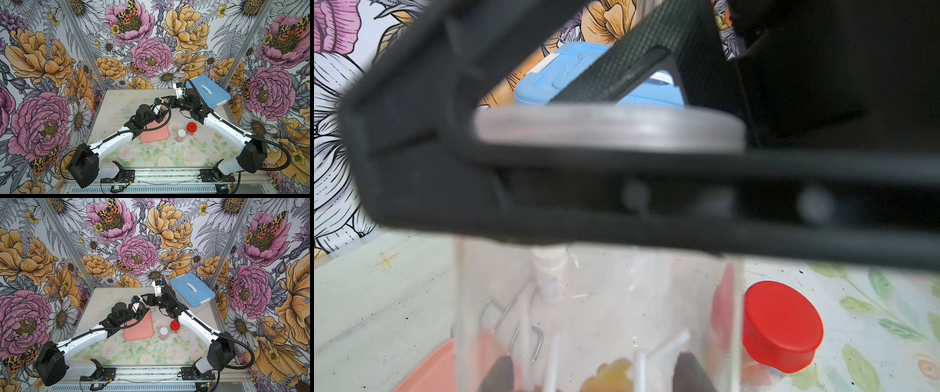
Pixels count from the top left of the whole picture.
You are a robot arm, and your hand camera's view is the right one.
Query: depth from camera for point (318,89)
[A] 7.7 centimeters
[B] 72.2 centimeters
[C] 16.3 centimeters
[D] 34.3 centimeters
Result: [D] 34.3 centimeters
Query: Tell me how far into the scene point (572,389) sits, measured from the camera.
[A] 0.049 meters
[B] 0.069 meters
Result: [A] 0.049 meters
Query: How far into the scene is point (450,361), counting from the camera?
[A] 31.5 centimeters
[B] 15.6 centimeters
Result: [A] 31.5 centimeters
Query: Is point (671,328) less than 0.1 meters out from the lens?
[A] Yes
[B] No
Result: [A] Yes
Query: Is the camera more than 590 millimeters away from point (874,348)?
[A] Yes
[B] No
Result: [B] No
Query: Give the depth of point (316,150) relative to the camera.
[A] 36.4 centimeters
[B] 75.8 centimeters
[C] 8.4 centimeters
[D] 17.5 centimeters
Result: [A] 36.4 centimeters
